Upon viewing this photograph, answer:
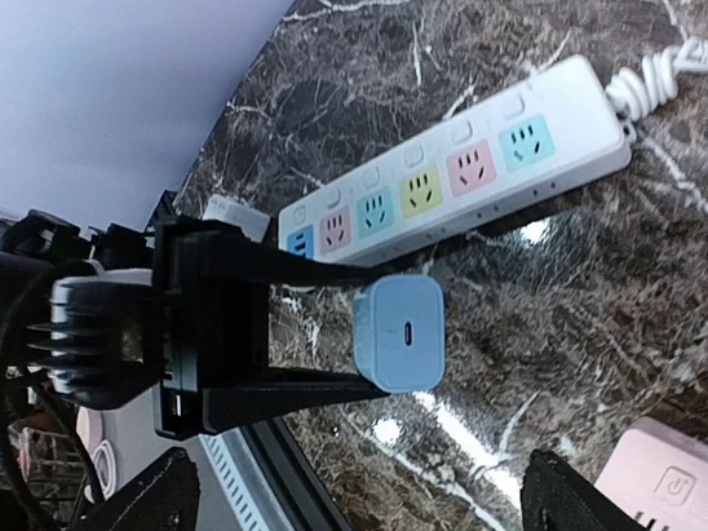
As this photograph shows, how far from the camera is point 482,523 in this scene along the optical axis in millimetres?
245

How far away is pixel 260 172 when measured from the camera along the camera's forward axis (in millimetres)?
523

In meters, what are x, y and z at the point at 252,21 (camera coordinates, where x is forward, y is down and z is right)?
(0.645, -0.403, -0.170)

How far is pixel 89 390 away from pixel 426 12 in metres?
0.44

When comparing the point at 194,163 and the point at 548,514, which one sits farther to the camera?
the point at 194,163

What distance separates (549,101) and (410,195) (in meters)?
0.12

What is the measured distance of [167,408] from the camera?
178 mm

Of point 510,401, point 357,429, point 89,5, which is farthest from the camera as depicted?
point 89,5

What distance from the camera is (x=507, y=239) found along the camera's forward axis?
0.947 ft

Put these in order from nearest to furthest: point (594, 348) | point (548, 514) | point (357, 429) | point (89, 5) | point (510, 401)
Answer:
point (548, 514), point (594, 348), point (510, 401), point (357, 429), point (89, 5)

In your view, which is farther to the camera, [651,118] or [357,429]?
[357,429]

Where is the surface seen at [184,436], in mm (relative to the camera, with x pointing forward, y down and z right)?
(179, 77, -76)

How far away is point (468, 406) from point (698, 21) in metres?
0.32

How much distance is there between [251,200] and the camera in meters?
0.52

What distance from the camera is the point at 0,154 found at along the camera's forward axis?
1.725 feet

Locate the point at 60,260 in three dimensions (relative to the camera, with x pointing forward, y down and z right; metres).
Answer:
(0.240, -0.002, -0.187)

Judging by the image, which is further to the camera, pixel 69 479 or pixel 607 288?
pixel 69 479

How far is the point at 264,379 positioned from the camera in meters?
0.20

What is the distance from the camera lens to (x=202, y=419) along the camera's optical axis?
170 millimetres

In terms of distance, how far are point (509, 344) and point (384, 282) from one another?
0.483 feet

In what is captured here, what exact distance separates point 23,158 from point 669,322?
80.8 cm

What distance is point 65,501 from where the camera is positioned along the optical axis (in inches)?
94.41

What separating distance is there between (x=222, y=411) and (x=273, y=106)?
46.5 centimetres
